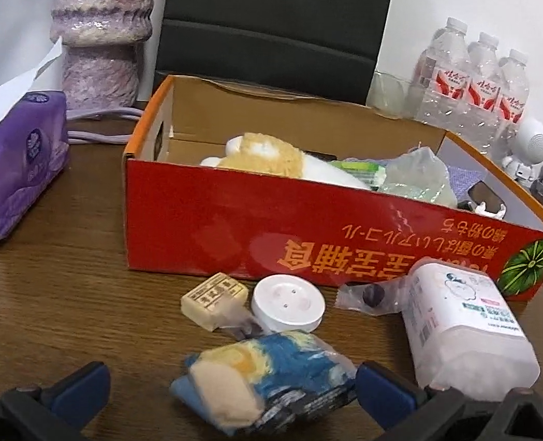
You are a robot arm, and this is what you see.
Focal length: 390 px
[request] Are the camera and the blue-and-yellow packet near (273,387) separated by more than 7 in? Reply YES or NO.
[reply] NO
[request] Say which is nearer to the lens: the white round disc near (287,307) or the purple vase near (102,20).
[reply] Going with the white round disc.
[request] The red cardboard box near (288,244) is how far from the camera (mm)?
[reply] Close to 218 mm.
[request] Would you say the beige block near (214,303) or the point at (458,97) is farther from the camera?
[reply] The point at (458,97), it's more distant.
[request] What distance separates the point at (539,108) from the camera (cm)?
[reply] 58.1 cm.
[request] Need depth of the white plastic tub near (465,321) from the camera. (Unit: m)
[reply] 0.174 m, roughly.
